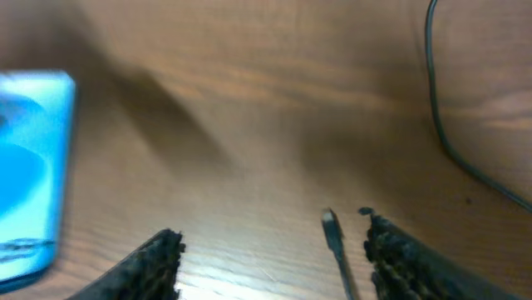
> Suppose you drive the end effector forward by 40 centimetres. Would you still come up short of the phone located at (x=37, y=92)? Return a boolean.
false
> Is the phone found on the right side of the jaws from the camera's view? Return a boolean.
false
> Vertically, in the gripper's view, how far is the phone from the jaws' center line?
up by 0.8 centimetres
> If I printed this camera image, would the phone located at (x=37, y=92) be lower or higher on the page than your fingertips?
higher
